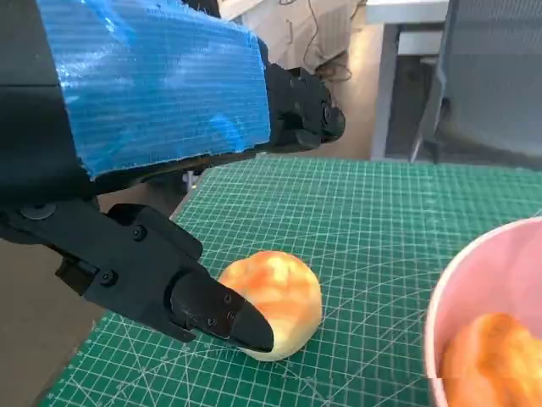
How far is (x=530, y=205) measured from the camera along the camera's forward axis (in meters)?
0.32

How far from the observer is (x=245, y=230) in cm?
33.1

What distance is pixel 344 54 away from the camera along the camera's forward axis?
2801 millimetres

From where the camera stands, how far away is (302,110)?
118mm

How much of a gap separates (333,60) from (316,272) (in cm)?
274.0

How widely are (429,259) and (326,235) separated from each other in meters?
0.09

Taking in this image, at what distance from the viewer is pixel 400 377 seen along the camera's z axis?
210 millimetres

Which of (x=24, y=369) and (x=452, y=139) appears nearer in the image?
(x=24, y=369)

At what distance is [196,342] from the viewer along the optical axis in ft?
0.79

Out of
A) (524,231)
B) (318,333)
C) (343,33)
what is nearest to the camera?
(524,231)

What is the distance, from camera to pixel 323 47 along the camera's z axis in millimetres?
2260

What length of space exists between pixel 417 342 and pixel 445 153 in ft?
3.10

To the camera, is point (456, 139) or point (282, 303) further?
point (456, 139)

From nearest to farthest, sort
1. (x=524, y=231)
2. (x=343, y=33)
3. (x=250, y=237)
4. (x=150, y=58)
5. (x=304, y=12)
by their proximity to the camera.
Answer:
(x=150, y=58)
(x=524, y=231)
(x=250, y=237)
(x=304, y=12)
(x=343, y=33)

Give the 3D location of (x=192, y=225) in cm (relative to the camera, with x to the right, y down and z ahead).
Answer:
(-8.0, 2.1, 34.2)

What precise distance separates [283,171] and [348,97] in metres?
1.95

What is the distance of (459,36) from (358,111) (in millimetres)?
1245

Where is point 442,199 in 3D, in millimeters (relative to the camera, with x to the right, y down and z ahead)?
(177, -6, 339)

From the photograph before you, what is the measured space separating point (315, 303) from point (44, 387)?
19.7 centimetres

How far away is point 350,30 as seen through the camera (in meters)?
2.76

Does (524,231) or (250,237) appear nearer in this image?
(524,231)

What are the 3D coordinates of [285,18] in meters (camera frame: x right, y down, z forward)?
(0.077, -0.915, 1.613)

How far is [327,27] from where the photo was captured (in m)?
2.22
